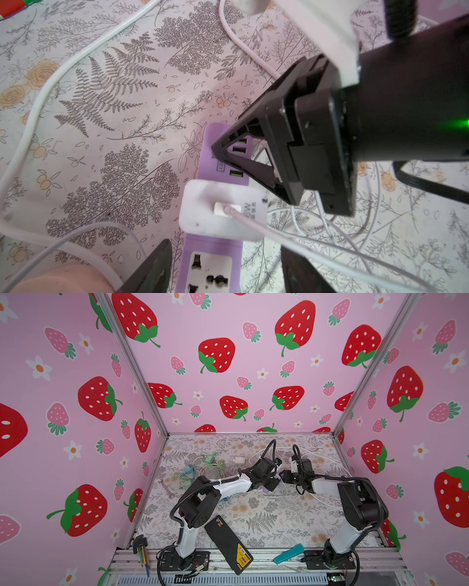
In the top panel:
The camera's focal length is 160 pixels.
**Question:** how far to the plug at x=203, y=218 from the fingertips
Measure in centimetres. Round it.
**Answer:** ~2 cm

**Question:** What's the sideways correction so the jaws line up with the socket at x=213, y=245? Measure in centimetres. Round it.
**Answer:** left: 1 cm

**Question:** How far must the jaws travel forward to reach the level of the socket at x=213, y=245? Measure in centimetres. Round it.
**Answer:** ~3 cm

